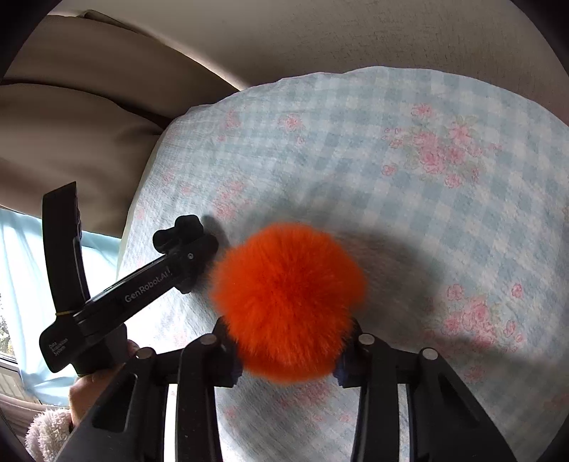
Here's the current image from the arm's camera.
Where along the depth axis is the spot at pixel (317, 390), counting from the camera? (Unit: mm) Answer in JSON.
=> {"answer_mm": 110}
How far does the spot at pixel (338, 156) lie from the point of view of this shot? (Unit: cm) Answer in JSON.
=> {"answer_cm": 12.2}
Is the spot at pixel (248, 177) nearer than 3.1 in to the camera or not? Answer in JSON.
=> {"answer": false}
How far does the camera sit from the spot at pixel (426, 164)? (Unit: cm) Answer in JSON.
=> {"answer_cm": 9.0}
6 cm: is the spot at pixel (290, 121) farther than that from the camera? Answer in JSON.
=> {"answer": true}
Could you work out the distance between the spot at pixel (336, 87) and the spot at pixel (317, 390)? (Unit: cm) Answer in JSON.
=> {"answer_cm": 19.7}
